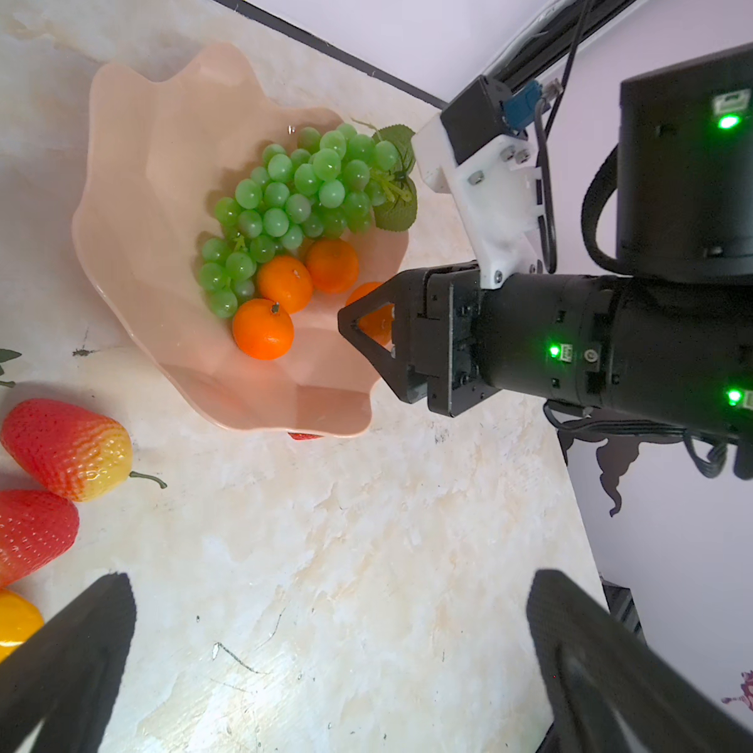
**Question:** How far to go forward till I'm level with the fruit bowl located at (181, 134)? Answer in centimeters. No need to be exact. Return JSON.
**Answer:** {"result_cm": 26}

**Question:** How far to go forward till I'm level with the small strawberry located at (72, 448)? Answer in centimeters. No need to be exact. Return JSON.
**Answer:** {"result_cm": 10}

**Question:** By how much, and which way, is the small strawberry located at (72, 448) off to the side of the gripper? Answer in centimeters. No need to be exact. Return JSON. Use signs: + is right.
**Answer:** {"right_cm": -12}

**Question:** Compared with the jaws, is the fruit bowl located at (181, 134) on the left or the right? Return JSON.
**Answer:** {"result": "left"}

